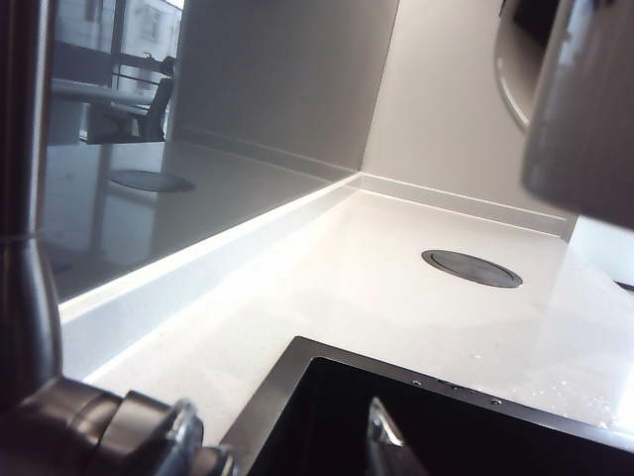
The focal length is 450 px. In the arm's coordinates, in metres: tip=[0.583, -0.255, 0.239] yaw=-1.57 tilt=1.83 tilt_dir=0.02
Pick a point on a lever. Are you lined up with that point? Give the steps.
Lever: pixel (109, 425)
Where the gripper would land if lowered straight down: below the image
Gap right in the image ~ -0.057 m
Gap up in the image ~ 0.043 m
Image right, in the arm's axes = (cos(yaw), sin(yaw)) = (cos(-1.57), sin(-1.57)) = (0.001, -1.000)
Image up, in the arm's axes = (-sin(yaw), cos(yaw)) = (1.000, 0.001)
Move = gap right * image right + gap up * image up = -0.057 * (0.001, -1.000) + 0.043 * (1.000, 0.001) = (0.043, 0.057) m
Target = tip + move = (0.583, -0.255) + (0.043, 0.057) = (0.626, -0.198) m
Length of the move = sqrt(0.043**2 + 0.057**2) = 0.071 m
Lined up (within 0.02 m)? 0.071 >= 0.02, so no
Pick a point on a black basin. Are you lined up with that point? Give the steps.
Black basin: pixel (465, 436)
Where the gripper would land if lowered straight down: below the image
Gap right in the image ~ 0.140 m
Gap up in the image ~ 0.232 m
Image right, in the arm's axes = (cos(yaw), sin(yaw)) = (cos(-1.57), sin(-1.57)) = (0.001, -1.000)
Image up, in the arm's axes = (-sin(yaw), cos(yaw)) = (1.000, 0.001)
Move = gap right * image right + gap up * image up = 0.140 * (0.001, -1.000) + 0.232 * (1.000, 0.001) = (0.232, -0.140) m
Target = tip + move = (0.583, -0.255) + (0.232, -0.140) = (0.815, -0.395) m
Length of the move = sqrt(0.232**2 + (-0.140)**2) = 0.271 m
Lined up (within 0.02 m)? 0.271 >= 0.02, so no
